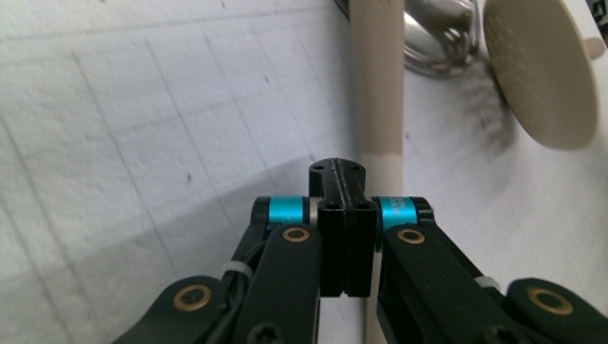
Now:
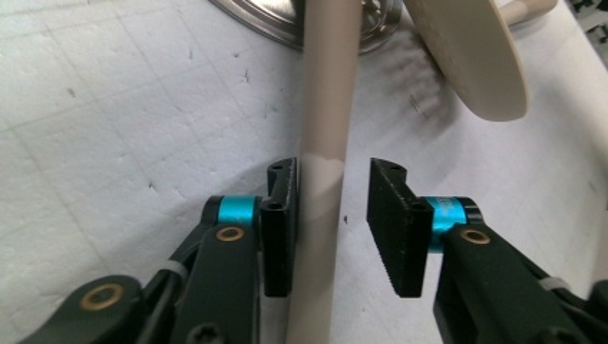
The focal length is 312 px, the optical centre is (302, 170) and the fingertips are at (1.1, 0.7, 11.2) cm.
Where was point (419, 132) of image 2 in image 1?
[486, 150]
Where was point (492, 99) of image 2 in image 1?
[563, 129]
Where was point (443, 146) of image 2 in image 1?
[503, 165]
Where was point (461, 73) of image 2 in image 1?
[536, 106]
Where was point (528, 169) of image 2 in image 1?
[567, 197]
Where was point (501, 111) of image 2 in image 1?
[566, 141]
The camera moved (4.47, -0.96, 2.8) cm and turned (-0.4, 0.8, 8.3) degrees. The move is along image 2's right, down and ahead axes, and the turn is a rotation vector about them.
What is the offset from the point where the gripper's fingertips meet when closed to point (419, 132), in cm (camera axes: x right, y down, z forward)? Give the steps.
Same point in image 1: (486, 150)
Lens distortion: small
Corrected for the turn = (486, 150) rotated by (0.4, -0.8, -8.3) degrees = (475, 122)
Shift in x = 475 - 419 = 56 px
Pixels from centre = 475 - 302 = 173 px
Depth = (focal length * move right - pixels from centre * move ahead) / shift = (312 * 4.47 - 173 * 2.8) / 56 = (1394.64 - 484.4) / 56 = 910.24 / 56 = 16.3 cm
Right of the camera = (x - centre x) * depth / focal length = (419 - 302) * 16.3 / 312 = 6.1 cm
Down from the camera = (y - centre y) * depth / focal length = (132 - 170) * 16.3 / 312 = -2.0 cm
From the fingertips = (right, down, depth) - fingertips = (6.1, -2.0, 16.3) - (1.1, 0.7, 11.2) = (5.0, -2.7, 5.1) cm
If I closed now, would that point be between the fingertips? no
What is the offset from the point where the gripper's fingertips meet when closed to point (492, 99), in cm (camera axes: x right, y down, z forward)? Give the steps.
Same point in image 1: (563, 129)
Lens distortion: small
Corrected for the turn = (563, 129) rotated by (0.4, -0.8, -8.3) degrees = (547, 91)
Shift in x = 547 - 492 = 55 px
Pixels from centre = 547 - 302 = 245 px
Depth = (focal length * move right - pixels from centre * move ahead) / shift = (312 * 4.47 - 245 * 2.8) / 55 = (1394.64 - 686) / 55 = 708.64 / 55 = 12.9 cm
Right of the camera = (x - centre x) * depth / focal length = (492 - 302) * 12.9 / 312 = 7.9 cm
Down from the camera = (y - centre y) * depth / focal length = (99 - 170) * 12.9 / 312 = -2.9 cm
From the fingertips = (right, down, depth) - fingertips = (7.9, -2.9, 12.9) - (1.1, 0.7, 11.2) = (6.8, -3.6, 1.7) cm
If I closed now, would that point be between the fingertips? no
